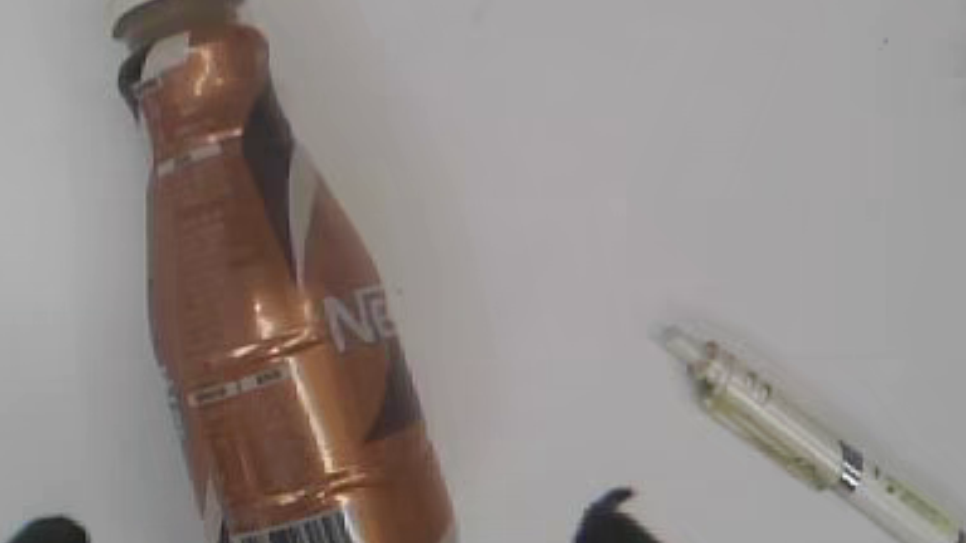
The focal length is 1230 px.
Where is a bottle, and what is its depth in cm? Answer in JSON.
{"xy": [318, 483], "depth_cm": 26.7}
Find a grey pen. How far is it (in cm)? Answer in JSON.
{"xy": [738, 395], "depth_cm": 32.8}
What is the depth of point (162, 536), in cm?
31.7
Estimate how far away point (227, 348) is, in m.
0.271
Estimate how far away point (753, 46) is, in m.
0.343
